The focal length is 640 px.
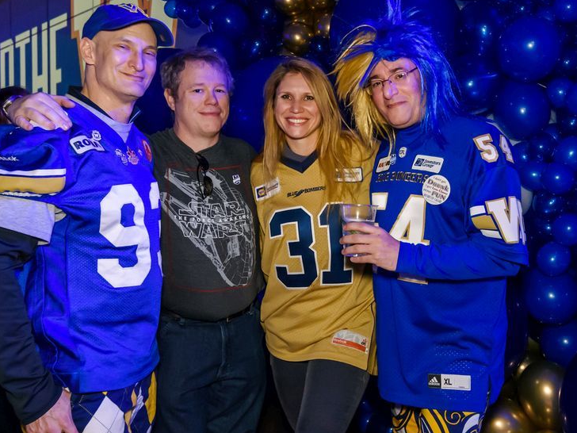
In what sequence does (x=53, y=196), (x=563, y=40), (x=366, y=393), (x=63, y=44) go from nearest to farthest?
(x=53, y=196) < (x=563, y=40) < (x=366, y=393) < (x=63, y=44)

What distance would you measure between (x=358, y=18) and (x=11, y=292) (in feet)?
6.22

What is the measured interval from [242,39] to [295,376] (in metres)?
2.35

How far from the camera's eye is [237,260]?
2.27 m

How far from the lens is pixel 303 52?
11.9 feet

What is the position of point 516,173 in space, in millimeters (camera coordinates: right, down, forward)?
(685, -130, 1884)

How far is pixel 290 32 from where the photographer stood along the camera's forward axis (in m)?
3.59

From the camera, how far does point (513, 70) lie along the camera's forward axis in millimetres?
2665

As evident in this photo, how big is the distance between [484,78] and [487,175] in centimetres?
110

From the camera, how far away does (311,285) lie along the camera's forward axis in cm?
216

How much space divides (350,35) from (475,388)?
1.49m

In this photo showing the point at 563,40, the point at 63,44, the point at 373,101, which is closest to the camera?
the point at 373,101

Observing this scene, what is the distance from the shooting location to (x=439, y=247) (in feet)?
6.07

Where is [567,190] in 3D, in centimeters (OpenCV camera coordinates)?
(116, -11, 260)

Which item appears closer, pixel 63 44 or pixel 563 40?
pixel 563 40

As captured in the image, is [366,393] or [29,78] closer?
[366,393]

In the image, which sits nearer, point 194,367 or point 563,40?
point 194,367

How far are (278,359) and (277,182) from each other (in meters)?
0.63

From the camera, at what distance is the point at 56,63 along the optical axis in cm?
766

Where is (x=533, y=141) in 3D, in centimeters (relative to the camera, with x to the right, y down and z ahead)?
(106, -32, 272)

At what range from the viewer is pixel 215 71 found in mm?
2382

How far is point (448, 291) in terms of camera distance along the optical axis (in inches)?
75.1

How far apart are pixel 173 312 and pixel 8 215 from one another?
0.82 metres
